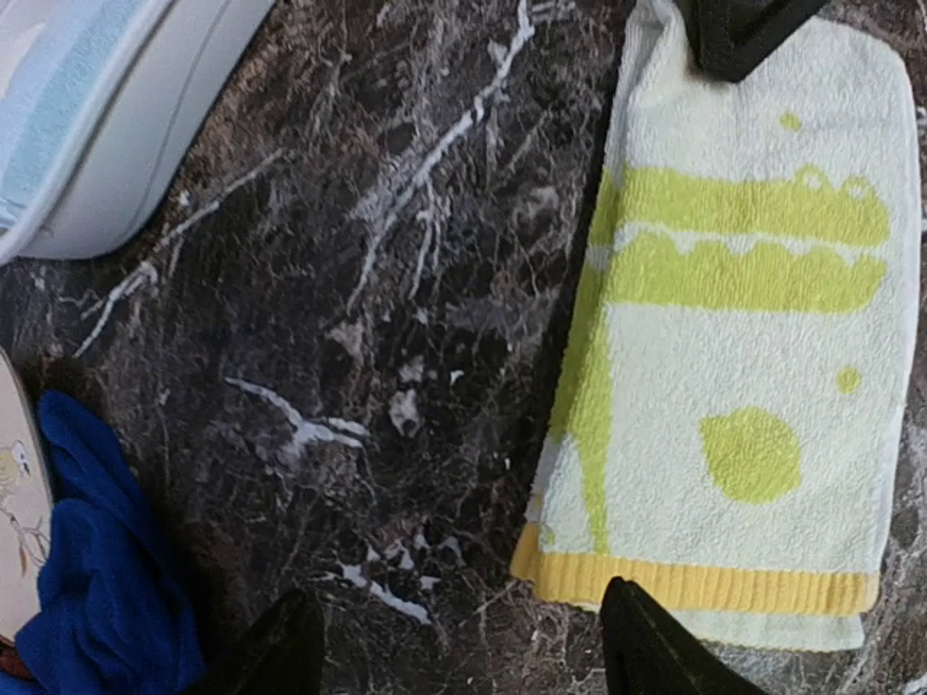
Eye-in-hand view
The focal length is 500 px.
- how far in front of the tool tip is the towel near (716, 469), along the approach
- 4.6 cm
- Along the gripper's pointing direction, how far is the fingertip plane from the yellow ribbed hem?
- 2.8 cm
- can u tell if the yellow ribbed hem is left or right of gripper
- Right
